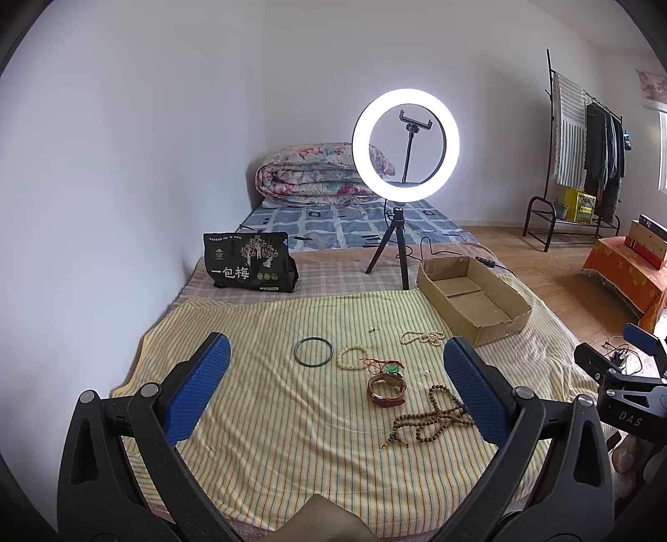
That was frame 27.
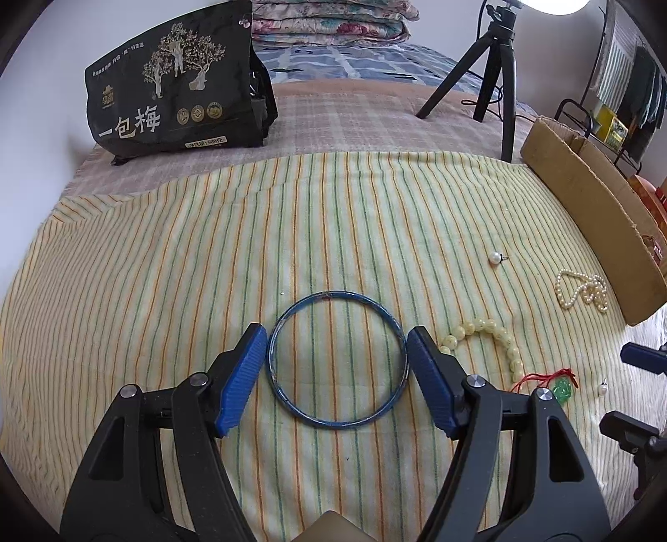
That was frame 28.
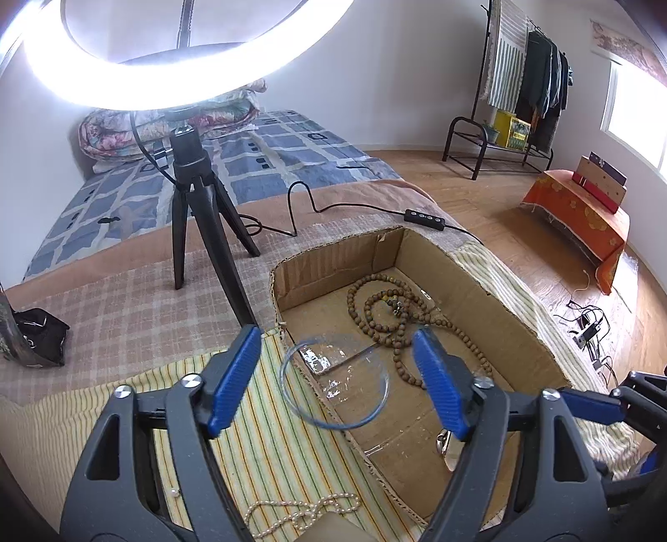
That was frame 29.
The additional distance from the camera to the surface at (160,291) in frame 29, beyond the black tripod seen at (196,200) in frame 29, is 8.6 cm.
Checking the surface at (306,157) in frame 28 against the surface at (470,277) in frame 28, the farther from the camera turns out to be the surface at (306,157) in frame 28.
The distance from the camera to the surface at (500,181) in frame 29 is 158.6 cm.
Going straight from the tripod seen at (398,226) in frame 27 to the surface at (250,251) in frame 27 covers 36.1 cm.
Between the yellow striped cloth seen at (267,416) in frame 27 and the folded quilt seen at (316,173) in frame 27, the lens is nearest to the yellow striped cloth.
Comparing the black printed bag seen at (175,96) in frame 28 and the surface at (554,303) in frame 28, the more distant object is the black printed bag seen at (175,96) in frame 28.
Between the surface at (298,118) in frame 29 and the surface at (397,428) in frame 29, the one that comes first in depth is the surface at (397,428) in frame 29.
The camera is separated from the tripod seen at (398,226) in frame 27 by 60.1 cm.
